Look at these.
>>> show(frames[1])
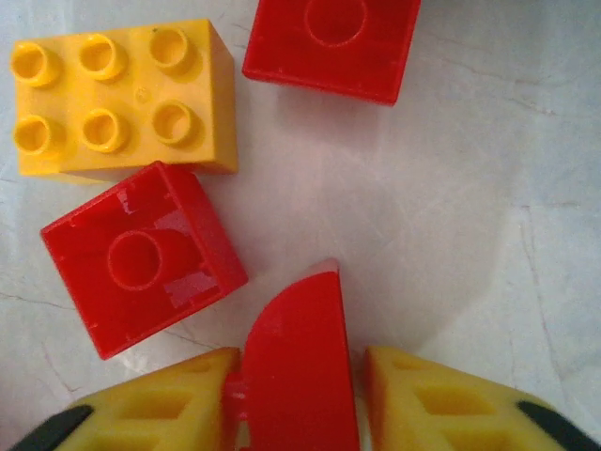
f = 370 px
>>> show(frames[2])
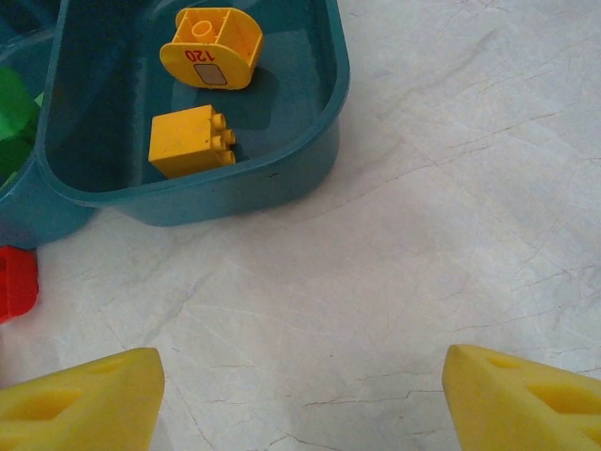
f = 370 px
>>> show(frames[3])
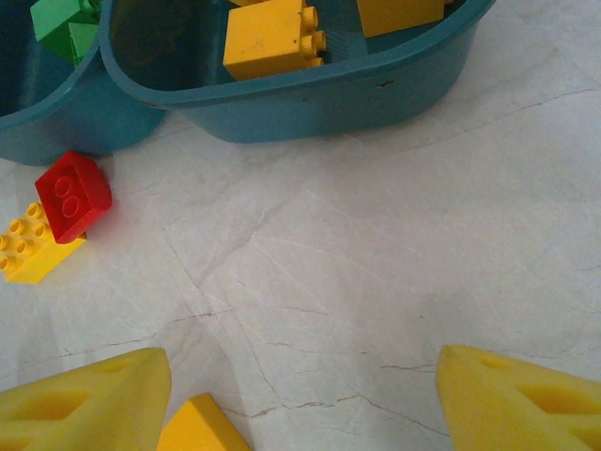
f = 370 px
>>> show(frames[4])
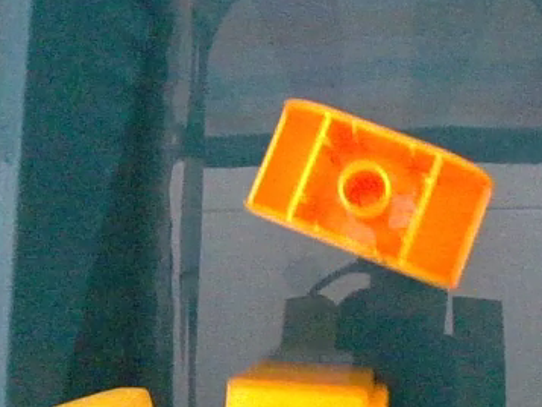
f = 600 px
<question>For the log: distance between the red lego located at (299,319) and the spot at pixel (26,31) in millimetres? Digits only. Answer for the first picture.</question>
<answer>113</answer>
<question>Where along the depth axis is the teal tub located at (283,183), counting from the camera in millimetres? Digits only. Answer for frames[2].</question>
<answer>186</answer>
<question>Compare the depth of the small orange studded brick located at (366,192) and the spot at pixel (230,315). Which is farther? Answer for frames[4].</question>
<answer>spot at pixel (230,315)</answer>
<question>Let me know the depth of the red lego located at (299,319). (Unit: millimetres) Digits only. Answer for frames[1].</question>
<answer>72</answer>
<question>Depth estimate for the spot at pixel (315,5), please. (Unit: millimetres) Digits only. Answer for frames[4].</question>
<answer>205</answer>
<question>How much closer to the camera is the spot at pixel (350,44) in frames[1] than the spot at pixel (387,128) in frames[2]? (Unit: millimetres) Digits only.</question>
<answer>151</answer>
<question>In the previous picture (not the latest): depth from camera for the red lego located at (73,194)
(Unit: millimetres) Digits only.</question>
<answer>214</answer>
